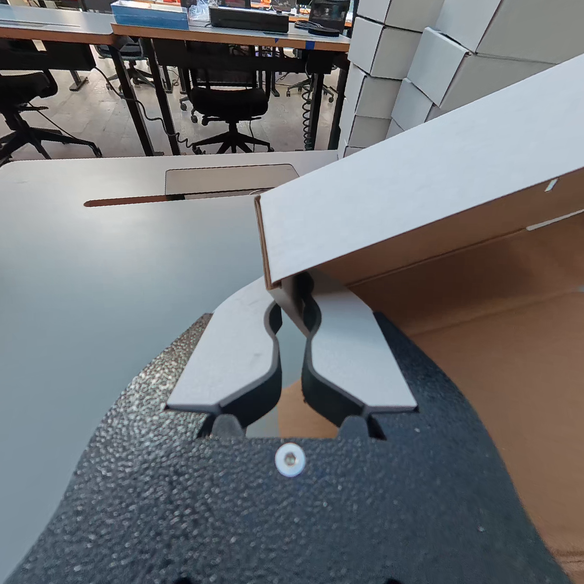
[request] Pick the farther one: the spot at 134,199 or the spot at 213,146.
[reply] spot at 213,146
[request] Give me the depth of the spot at 433,296. (in inches) Number only.
[reply] 7.1
[request] I'd like to know which is nearer the camera: the spot at 213,300 or the spot at 263,1.
[reply] spot at 213,300
[request] Which one is farther, camera-wise: the spot at 323,106 or the spot at 80,308?
[reply] spot at 323,106
